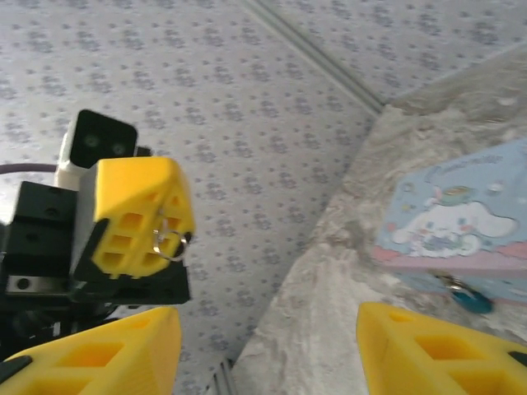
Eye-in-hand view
Ignoring left-right and up-down, how far ahead of the fingers along the tool axis is the cartoon tin seen at (449, 222), in millimeters?
193 millimeters.

Is the cartoon tin seen at (449, 222) leftward or rightward of the gripper?
Right.

